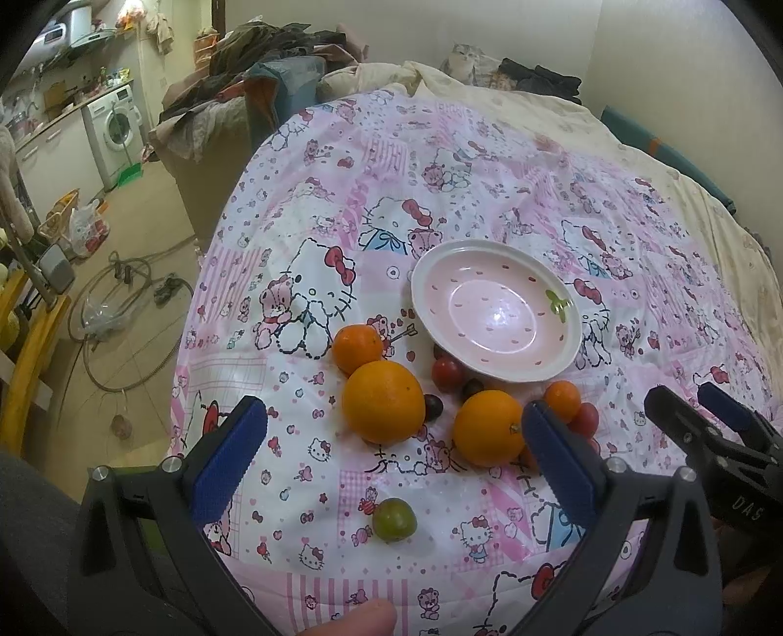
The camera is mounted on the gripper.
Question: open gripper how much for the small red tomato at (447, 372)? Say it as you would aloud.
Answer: One inch

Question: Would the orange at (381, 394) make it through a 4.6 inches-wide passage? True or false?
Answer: True

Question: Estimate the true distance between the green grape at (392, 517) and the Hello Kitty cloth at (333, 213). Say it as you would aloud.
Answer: Thirteen inches

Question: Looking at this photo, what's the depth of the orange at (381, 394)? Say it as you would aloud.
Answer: Eight inches

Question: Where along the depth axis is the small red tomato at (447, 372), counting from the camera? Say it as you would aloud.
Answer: Ten inches

